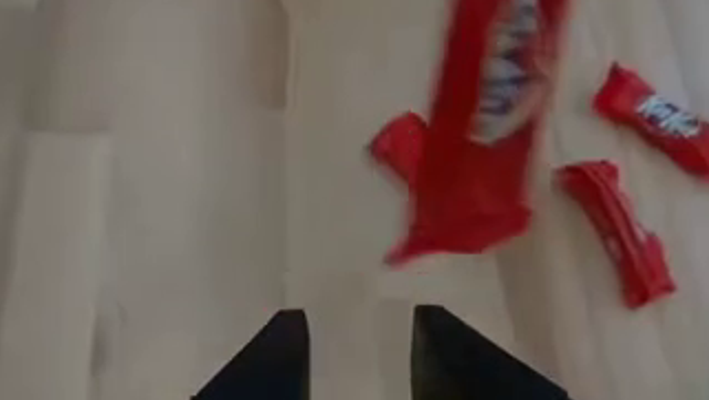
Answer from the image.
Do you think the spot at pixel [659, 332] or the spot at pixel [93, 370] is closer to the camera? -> The nearer to the camera, of the spot at pixel [659, 332] and the spot at pixel [93, 370], is the spot at pixel [93, 370].
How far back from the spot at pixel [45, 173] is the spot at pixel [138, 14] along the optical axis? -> In this image, the spot at pixel [138, 14] is behind the spot at pixel [45, 173] by roughly 0.052 meters.
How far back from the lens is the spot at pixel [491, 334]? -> The distance from the camera to the spot at pixel [491, 334] is 0.371 meters.
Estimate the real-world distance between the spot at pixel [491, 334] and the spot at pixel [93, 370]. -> Going straight from the spot at pixel [491, 334] to the spot at pixel [93, 370] covers 0.196 meters.
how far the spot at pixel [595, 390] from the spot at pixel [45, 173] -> The actual distance between the spot at pixel [595, 390] and the spot at pixel [45, 173] is close to 0.298 meters.
